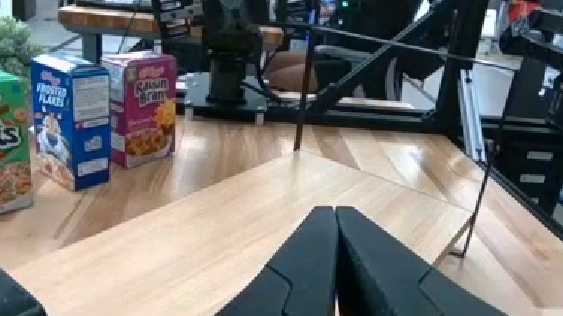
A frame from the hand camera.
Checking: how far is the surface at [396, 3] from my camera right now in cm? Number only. 193.1
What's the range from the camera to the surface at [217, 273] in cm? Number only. 32.4
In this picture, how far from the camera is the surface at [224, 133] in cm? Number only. 69.9
